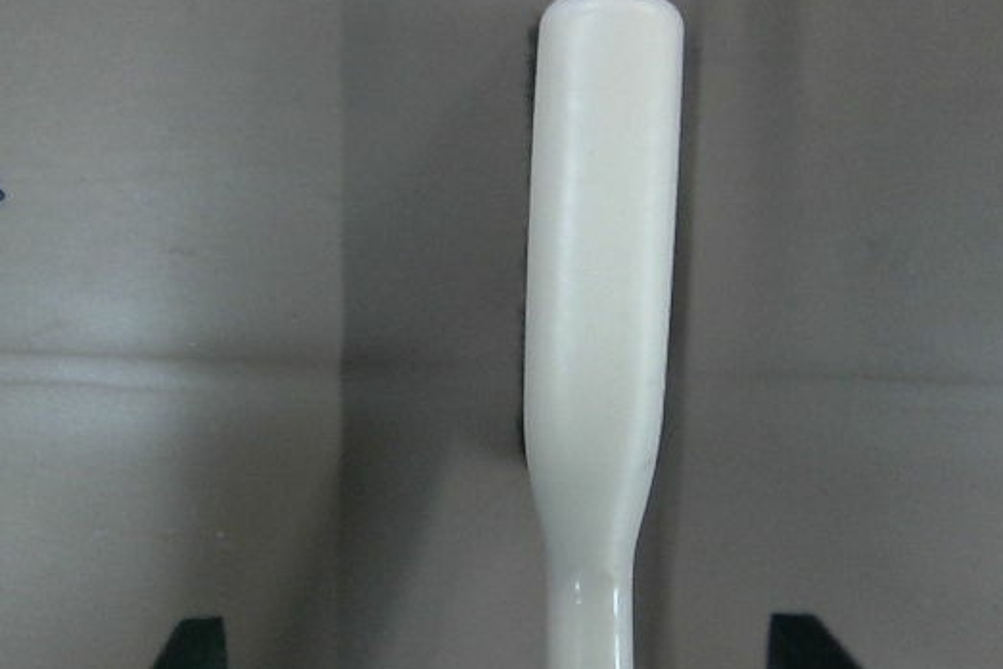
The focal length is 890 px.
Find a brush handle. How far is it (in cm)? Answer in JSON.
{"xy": [606, 119], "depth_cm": 23.3}
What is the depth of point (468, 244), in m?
0.292
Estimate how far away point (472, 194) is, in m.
0.290
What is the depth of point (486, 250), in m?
0.292
